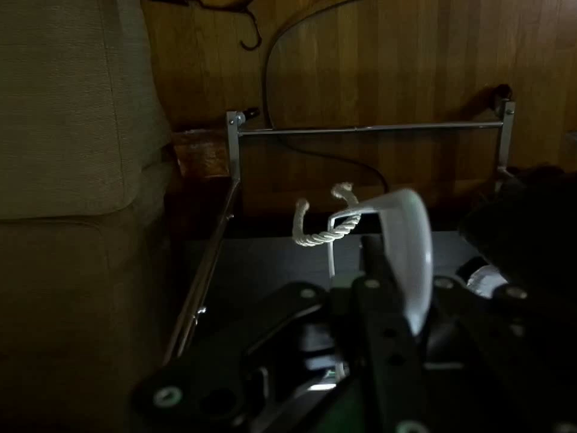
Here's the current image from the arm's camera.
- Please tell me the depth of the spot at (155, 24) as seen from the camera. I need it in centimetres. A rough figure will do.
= 112
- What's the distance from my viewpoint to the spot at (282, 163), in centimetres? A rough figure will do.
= 125
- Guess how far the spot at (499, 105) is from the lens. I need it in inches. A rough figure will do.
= 44
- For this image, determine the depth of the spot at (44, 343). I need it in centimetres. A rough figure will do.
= 91
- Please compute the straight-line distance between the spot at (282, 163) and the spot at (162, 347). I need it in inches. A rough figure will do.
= 23
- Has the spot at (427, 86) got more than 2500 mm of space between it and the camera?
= no
